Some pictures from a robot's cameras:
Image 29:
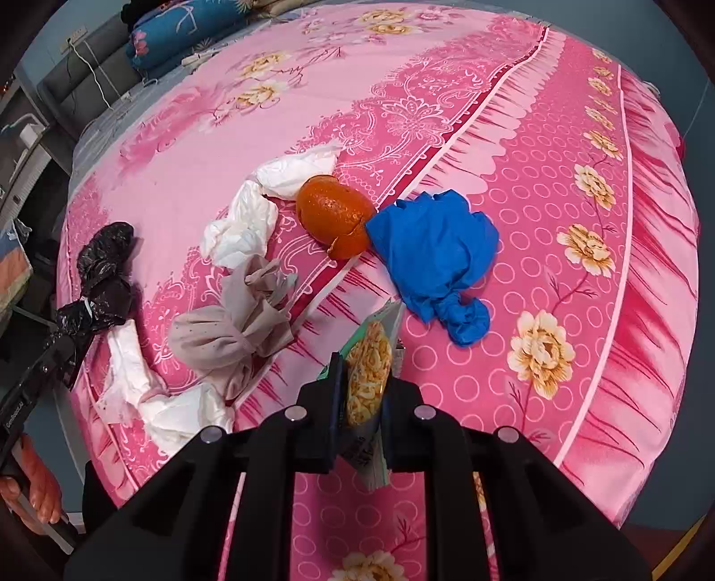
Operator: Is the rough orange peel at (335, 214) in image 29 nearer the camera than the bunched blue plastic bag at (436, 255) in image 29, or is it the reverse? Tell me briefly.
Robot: Going with the bunched blue plastic bag.
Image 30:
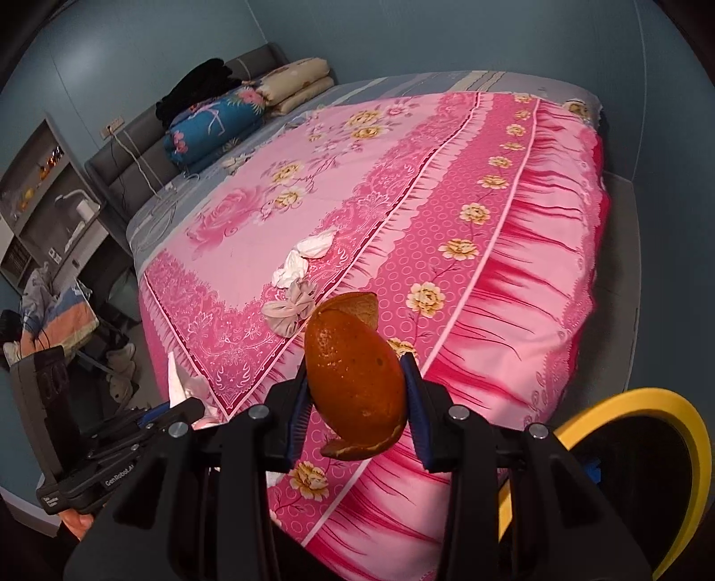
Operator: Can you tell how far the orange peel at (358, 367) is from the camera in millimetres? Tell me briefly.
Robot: 94 mm from the camera.
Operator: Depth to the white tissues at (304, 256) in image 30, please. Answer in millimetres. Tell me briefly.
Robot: Estimated at 450 mm.
